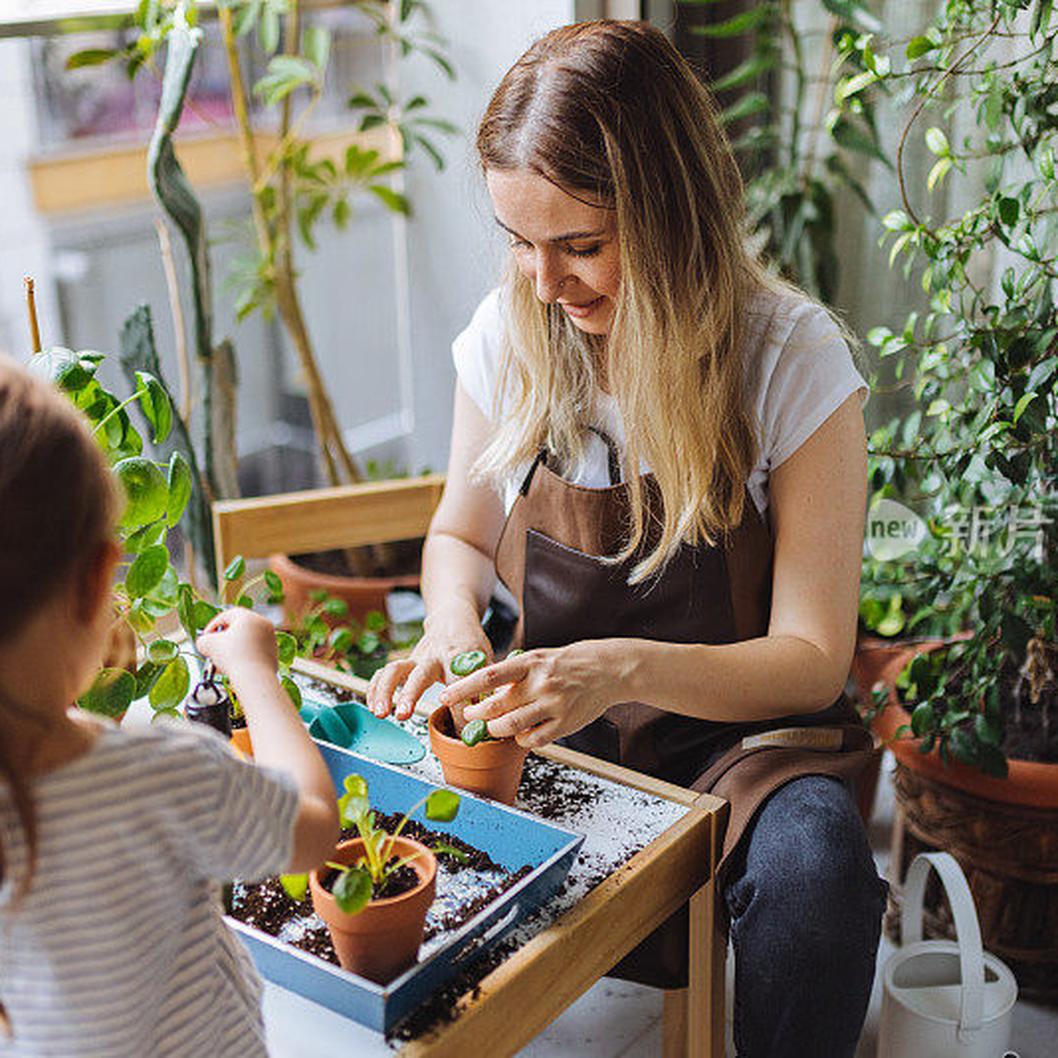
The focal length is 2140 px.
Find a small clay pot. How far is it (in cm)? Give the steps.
Position in the image: (381, 918)
Opposite edges: (359, 975), (405, 839)
Apparent size = sqrt((405 - 359)**2 + (975 - 839)**2) = 144 px
Real size ~ 12.4 cm
Distance from the camera = focal length * real size / apparent size = 2140 * 12.4 / 144 = 184.3 cm
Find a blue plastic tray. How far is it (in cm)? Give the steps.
Position in the image: (452, 952)
Opposite edges: (294, 991), (543, 821)
Apparent size = sqrt((543 - 294)**2 + (991 - 821)**2) = 301 px
Real size ~ 27.2 cm
Distance from the camera = focal length * real size / apparent size = 2140 * 27.2 / 301 = 193.4 cm
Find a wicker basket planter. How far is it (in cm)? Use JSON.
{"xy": [1013, 856], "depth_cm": 264.2}
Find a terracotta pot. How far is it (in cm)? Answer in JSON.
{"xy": [1019, 773], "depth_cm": 259.6}
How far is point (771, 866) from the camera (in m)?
2.158
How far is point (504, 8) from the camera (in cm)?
315.5
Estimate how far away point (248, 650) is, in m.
1.892
